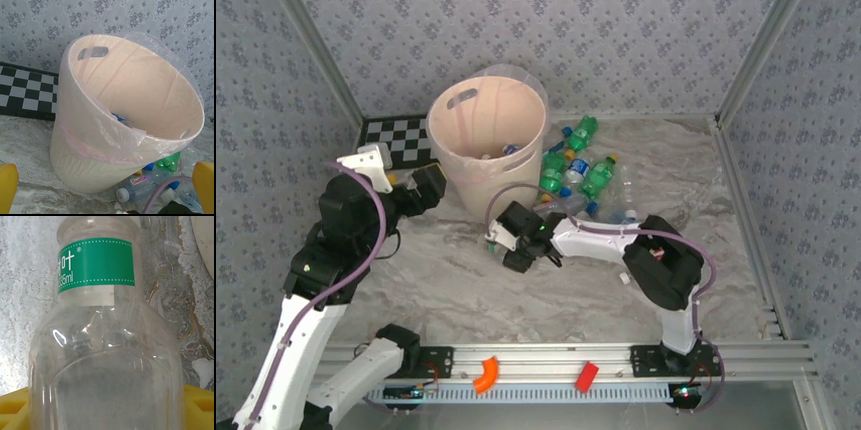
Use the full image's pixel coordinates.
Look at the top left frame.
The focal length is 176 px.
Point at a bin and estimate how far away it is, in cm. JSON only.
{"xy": [91, 142], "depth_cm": 24.0}
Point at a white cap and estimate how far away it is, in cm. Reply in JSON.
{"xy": [123, 195], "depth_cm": 42.7}
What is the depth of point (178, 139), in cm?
23.7
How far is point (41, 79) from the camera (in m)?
0.58
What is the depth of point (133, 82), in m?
0.46
